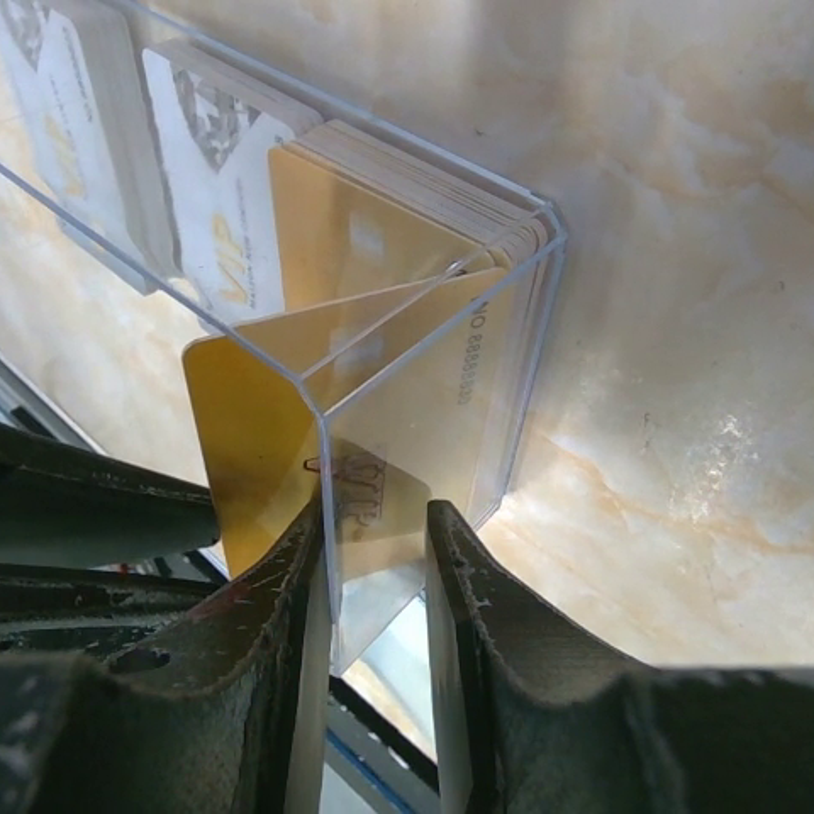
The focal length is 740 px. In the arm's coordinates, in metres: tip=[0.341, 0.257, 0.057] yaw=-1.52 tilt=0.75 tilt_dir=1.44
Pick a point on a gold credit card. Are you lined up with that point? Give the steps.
Gold credit card: pixel (409, 424)
Spot straight below the gripper: (383, 513)
Error right in the picture ~ 0.002 m
Error up in the picture ~ 0.024 m
Picture right, in the arm's axes = (cos(yaw), sin(yaw)) = (cos(-1.52), sin(-1.52)) = (0.051, -0.999)
Picture up, in the arm's axes = (-sin(yaw), cos(yaw)) = (0.999, 0.051)
Move = error right * picture right + error up * picture up = 0.002 * (0.051, -0.999) + 0.024 * (0.999, 0.051) = (0.024, -0.001) m
Target = tip + move = (0.341, 0.257) + (0.024, -0.001) = (0.365, 0.256) m
Length of the move = sqrt(0.024**2 + (-0.001)**2) = 0.024 m
Lined up (within 0.02 m)? 0.024 >= 0.02, so no
